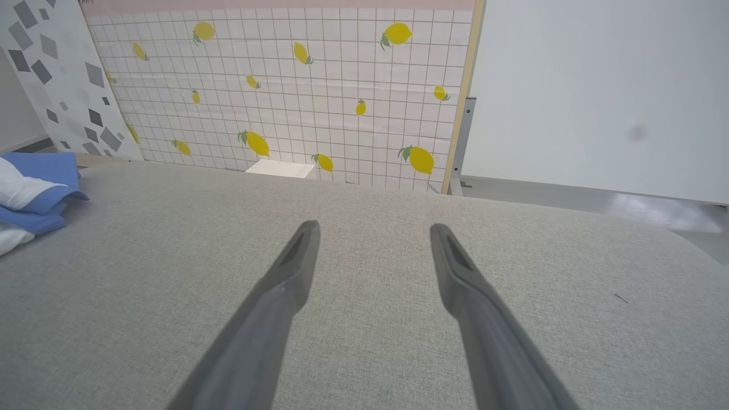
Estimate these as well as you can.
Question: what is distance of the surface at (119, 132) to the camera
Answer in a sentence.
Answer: From the lens, the surface at (119, 132) is about 44.2 inches away.

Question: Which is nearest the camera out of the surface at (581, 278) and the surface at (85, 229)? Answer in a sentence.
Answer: Comparing the surface at (581, 278) with the surface at (85, 229), the nearer to the camera is the surface at (581, 278).

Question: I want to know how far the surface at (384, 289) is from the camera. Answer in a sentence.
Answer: From the lens, the surface at (384, 289) is about 10.6 inches away.

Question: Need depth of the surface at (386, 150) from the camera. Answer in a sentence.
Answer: The range from the camera to the surface at (386, 150) is 36.5 inches.

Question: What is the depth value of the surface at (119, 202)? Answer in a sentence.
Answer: The surface at (119, 202) lies at roughly 15.5 inches from the camera.

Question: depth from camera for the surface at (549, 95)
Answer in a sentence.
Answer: Measured from the camera, the surface at (549, 95) is 35.5 inches away.

